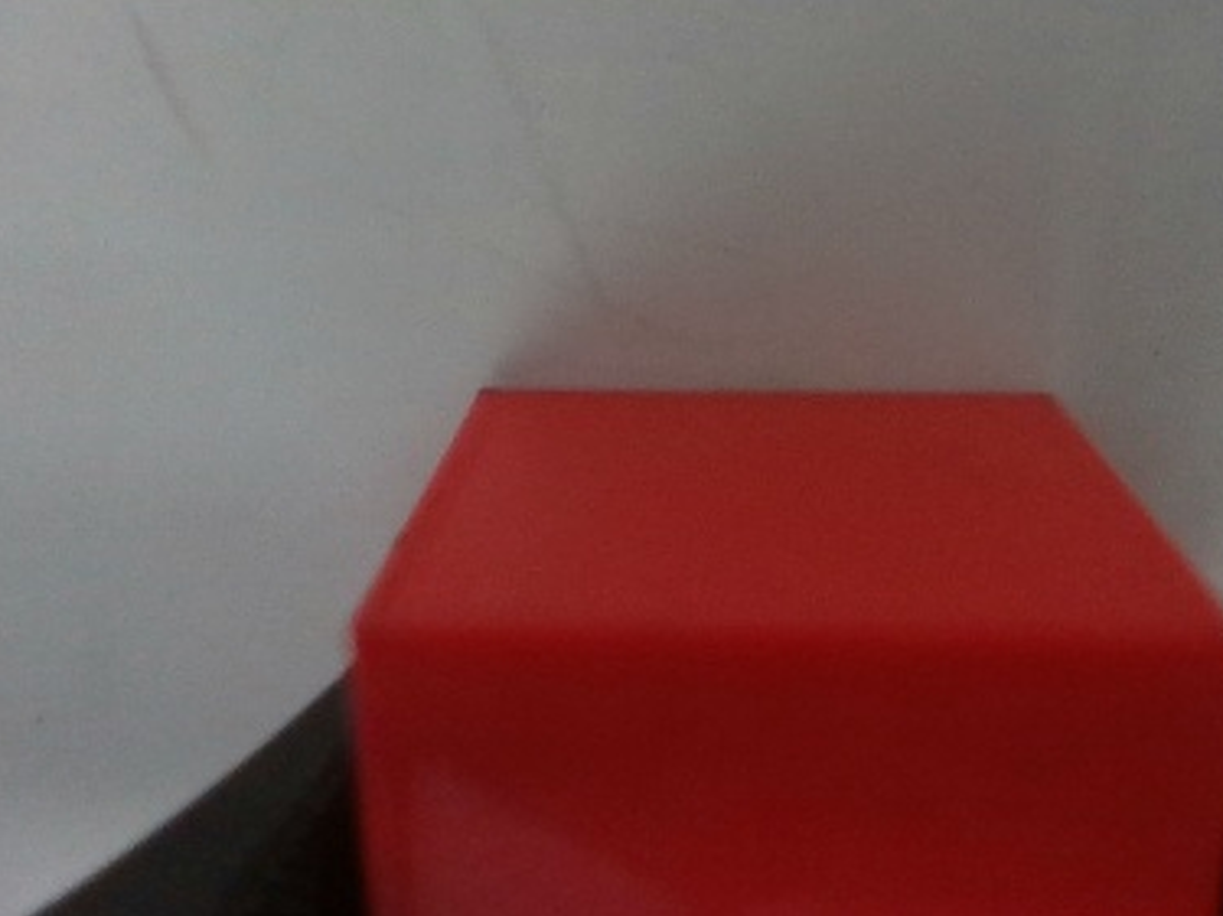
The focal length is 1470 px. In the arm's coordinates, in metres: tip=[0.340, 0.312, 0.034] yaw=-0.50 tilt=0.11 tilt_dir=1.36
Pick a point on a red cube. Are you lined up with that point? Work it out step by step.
Red cube: pixel (794, 660)
Where the gripper would land: (776, 674)
Gap right in the image ≈ -0.001 m
Gap up in the image ≈ 0.022 m
Image right, in the arm's axes = (cos(yaw), sin(yaw)) = (cos(-0.50), sin(-0.50)) = (0.878, -0.479)
Image up, in the arm's axes = (-sin(yaw), cos(yaw)) = (0.479, 0.878)
Move = gap right * image right + gap up * image up = -0.001 * (0.878, -0.479) + 0.022 * (0.479, 0.878) = (0.010, 0.020) m
Target = tip + move = (0.340, 0.312) + (0.010, 0.020) = (0.350, 0.332) m
Length of the move = sqrt(0.010^2 + 0.020^2) = 0.022 m
Lined up (within 0.02 m)? 0.022 >= 0.02, so no
